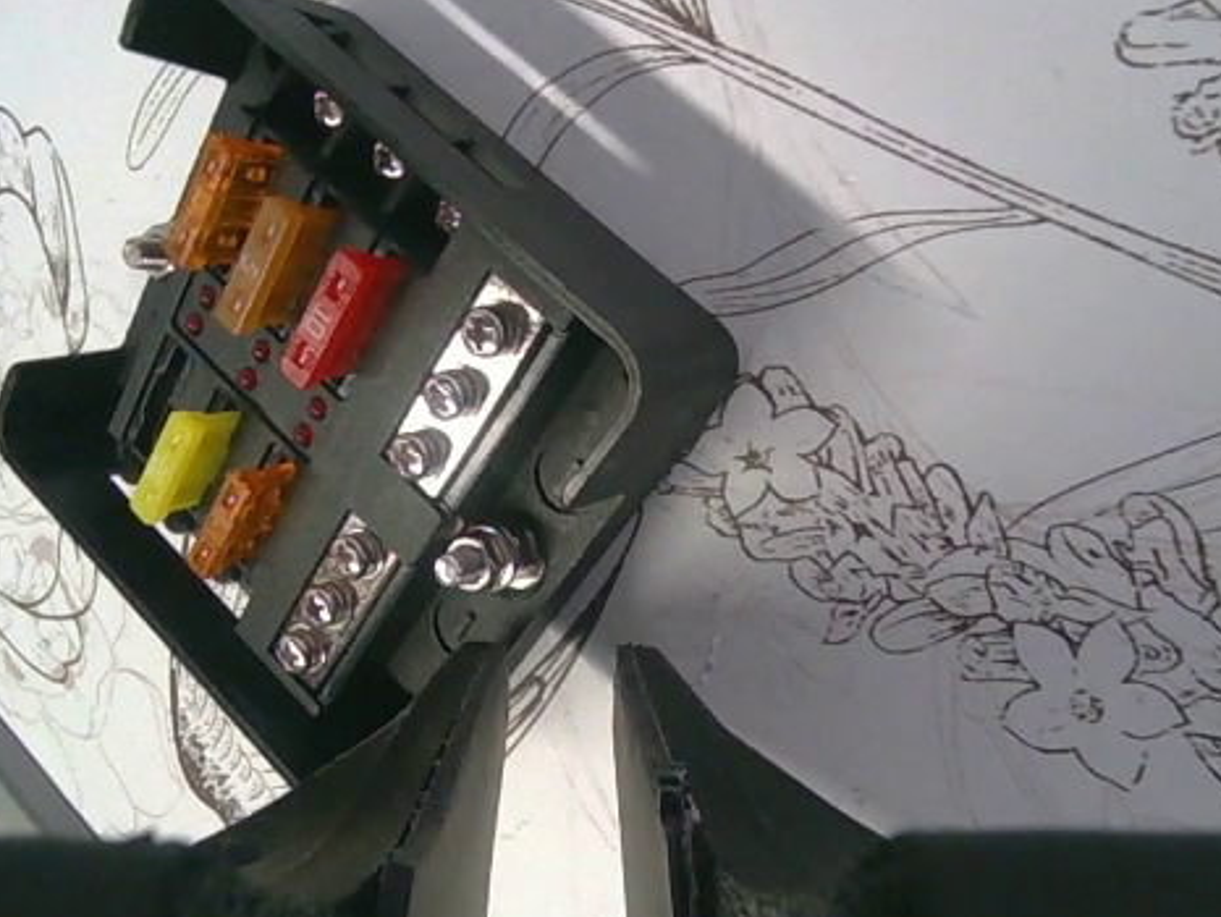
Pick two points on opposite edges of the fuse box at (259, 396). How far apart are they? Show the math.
Actual span ≈ 8.9 cm
Edge pixels: (108, 576), (486, 128)
Apparent span = √((486 − 108)² + (576 − 128)²) = 586 px
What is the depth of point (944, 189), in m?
0.122
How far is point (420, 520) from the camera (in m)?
0.136
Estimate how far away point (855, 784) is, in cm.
14.5
